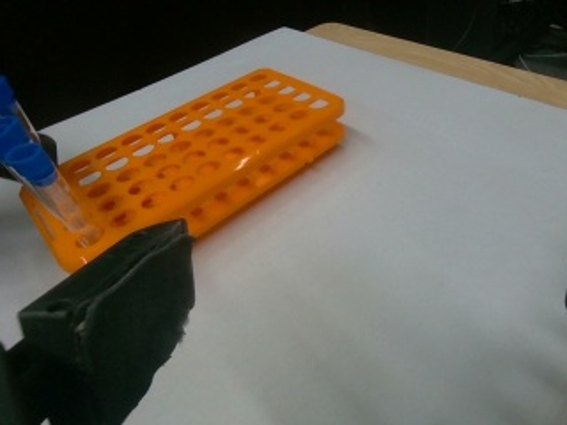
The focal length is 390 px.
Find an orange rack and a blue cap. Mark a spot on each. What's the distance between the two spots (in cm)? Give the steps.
Orange rack: pixel (192, 163), depth ≈ 29.2 cm
Blue cap: pixel (29, 158), depth ≈ 19.2 cm
Offset across the image ≈ 4.5 cm
Depth offset = 29.2 - 19.2 = 10.0 cm
Total distance = √(offset across the image² + depth offset²) = √(4.5² + 10.0²) = 11.0 cm
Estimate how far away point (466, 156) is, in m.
0.338
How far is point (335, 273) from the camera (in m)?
0.265
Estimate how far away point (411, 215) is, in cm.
29.6
